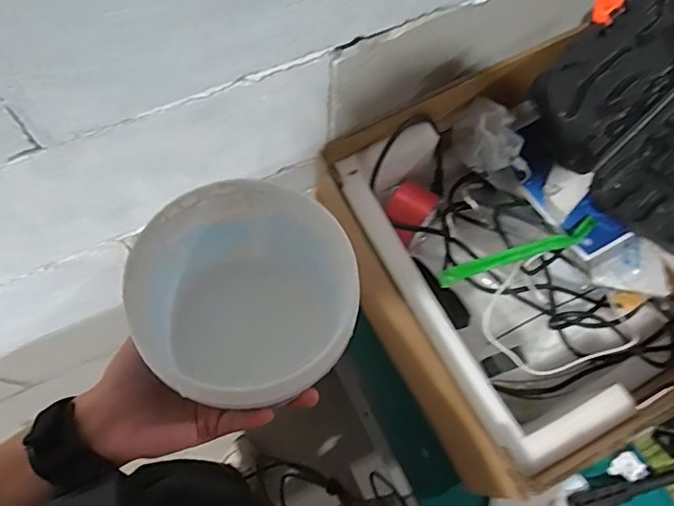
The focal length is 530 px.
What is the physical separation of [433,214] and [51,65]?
41.9cm

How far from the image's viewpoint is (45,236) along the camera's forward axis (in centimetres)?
57.1

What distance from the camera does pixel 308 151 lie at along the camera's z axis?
0.662 meters

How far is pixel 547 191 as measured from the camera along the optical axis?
0.631 m

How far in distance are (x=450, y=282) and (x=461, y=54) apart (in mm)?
287

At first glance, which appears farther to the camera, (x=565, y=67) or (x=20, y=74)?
(x=565, y=67)

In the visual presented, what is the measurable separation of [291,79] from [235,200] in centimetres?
25.5

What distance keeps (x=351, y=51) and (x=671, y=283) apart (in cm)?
45.2

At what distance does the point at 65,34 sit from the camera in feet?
1.248

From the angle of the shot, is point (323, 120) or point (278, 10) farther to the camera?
point (323, 120)

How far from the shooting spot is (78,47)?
0.393m

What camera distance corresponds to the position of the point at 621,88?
0.626 metres

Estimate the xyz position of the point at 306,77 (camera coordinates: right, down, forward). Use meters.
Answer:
(-0.031, -0.181, 0.544)

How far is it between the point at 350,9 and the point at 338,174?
152mm

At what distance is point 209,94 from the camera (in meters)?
0.500

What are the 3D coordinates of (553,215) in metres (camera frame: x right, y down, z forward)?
(0.262, -0.045, 0.636)

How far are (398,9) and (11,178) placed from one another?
1.304ft

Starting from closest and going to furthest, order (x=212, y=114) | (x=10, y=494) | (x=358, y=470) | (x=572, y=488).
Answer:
1. (x=10, y=494)
2. (x=212, y=114)
3. (x=572, y=488)
4. (x=358, y=470)

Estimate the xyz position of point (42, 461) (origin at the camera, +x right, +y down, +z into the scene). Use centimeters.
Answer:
(-18.3, 12.9, 32.7)

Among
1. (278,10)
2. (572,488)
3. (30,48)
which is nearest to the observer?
(30,48)

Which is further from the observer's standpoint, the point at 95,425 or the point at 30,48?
the point at 30,48

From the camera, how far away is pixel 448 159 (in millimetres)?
697

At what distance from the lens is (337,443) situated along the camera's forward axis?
125.3 centimetres
